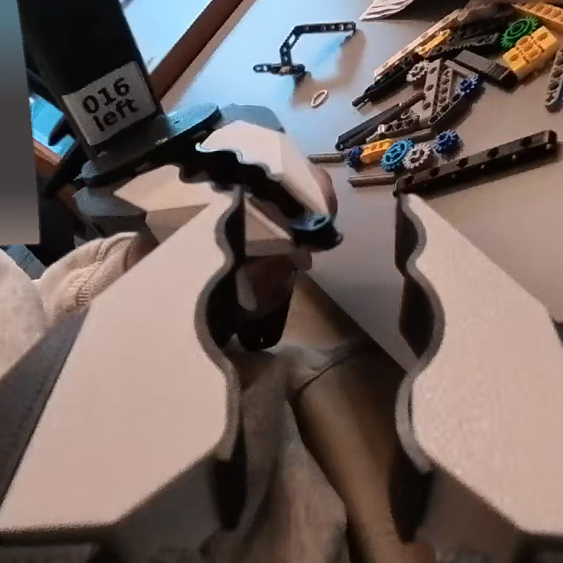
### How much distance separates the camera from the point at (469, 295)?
About 96 millimeters

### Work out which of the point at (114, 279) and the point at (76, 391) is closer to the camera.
The point at (76, 391)

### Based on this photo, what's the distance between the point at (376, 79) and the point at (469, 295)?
About 321 millimeters

